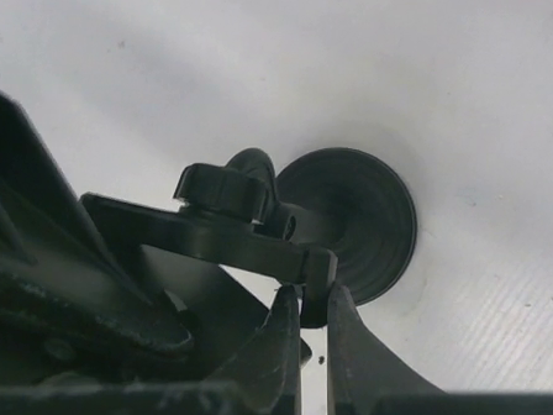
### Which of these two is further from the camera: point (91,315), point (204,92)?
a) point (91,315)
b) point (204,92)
b

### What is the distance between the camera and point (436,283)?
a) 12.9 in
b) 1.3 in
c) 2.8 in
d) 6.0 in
a

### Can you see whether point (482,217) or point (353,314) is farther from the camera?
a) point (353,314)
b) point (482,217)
b

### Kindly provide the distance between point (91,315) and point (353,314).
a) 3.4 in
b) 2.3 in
b

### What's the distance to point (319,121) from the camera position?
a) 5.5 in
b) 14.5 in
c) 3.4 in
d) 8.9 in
b

